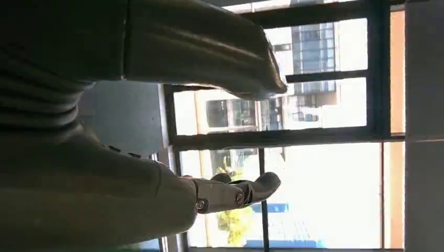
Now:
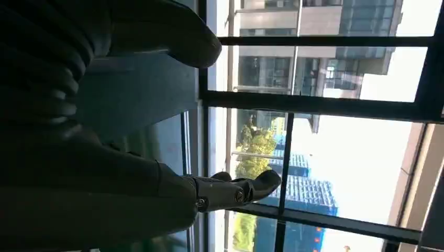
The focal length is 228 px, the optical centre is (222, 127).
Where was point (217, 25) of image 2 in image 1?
hidden
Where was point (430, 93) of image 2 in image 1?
[378, 117]
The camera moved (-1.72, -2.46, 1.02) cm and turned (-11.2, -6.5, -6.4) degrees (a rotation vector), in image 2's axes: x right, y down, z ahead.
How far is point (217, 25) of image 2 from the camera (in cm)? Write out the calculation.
Same point in image 1: hidden, so can't triangulate
Estimated depth: about 201.7 cm
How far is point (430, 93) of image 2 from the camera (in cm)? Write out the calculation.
Same point in image 1: (378, 117)
Lens distortion: small
Without the rotation = (378, 117) rotated by (11.2, 6.5, 6.4) degrees = (426, 90)
Parallax in x = 426 - 430 = -4 px, too small to triangulate
Estimated depth: about 164.6 cm
